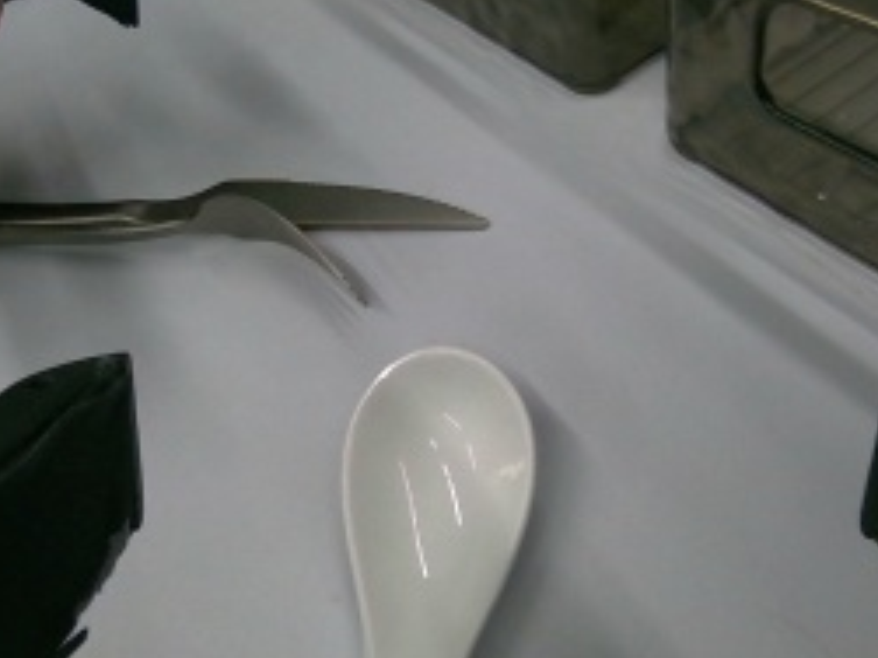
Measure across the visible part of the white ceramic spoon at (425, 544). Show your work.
Physical size ≈ 3.5 cm
Opposite edges: (351, 544), (515, 544)
Size in the image = 515 - 351 = 164 px
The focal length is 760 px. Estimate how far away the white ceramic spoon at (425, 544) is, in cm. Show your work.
Depth = focal length * physical size / size in the image = 760 * 3.5 / 164 = 16.2 cm
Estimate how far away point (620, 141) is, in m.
0.230
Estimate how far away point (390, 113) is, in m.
0.268
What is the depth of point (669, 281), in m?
0.195
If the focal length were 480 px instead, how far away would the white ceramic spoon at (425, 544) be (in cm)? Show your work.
Depth = focal length * physical size / size in the image = 480 * 3.5 / 164 = 10.2 cm
